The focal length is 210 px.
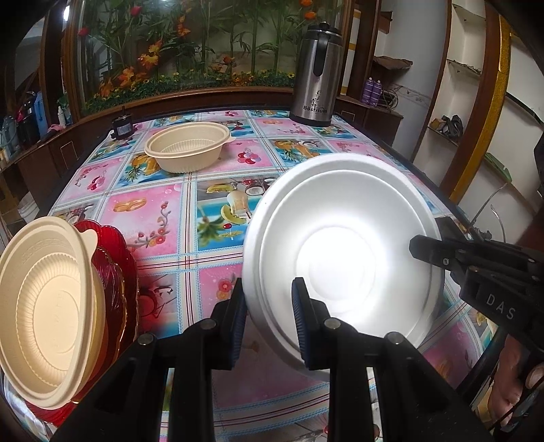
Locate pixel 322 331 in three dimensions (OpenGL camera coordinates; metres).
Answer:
(0.021, -0.041, -0.076)

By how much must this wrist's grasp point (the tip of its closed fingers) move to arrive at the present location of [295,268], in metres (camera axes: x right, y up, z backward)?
(0.019, 0.005, -0.024)

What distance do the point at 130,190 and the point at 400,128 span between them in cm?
189.4

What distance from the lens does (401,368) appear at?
5.0cm

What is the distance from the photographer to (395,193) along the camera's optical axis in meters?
0.143

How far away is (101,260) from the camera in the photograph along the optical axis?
0.491ft

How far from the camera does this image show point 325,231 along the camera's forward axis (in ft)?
0.546

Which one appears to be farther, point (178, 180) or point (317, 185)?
point (178, 180)

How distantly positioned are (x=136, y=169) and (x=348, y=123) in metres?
0.647

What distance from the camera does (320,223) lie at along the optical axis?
0.163 meters

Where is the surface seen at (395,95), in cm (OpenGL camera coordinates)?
(103.8, 112.0, -125.7)

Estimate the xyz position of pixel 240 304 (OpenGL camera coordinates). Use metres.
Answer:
(-0.015, -0.038, -0.099)

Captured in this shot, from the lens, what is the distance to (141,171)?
0.310 meters

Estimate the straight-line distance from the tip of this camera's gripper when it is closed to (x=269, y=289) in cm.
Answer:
0.5

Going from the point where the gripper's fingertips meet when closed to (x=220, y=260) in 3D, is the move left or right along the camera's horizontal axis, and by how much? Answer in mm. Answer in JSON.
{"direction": "left", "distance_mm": 51}

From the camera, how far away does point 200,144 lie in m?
0.366

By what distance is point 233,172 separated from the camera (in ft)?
1.030

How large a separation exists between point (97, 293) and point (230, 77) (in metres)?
1.389

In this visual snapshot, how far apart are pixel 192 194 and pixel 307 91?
1.450 ft

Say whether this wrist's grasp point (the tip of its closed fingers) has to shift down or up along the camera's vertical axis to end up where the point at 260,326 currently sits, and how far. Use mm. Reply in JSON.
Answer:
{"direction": "down", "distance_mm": 18}

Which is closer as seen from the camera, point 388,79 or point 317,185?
point 317,185

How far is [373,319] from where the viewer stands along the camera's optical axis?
0.143m

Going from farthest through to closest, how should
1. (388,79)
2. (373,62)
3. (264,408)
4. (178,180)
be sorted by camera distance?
(388,79) > (373,62) > (178,180) > (264,408)

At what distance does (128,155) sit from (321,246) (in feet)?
1.416

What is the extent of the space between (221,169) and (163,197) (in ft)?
0.348

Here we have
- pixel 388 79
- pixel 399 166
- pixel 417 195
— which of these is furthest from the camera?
pixel 388 79

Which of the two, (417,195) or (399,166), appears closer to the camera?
(417,195)
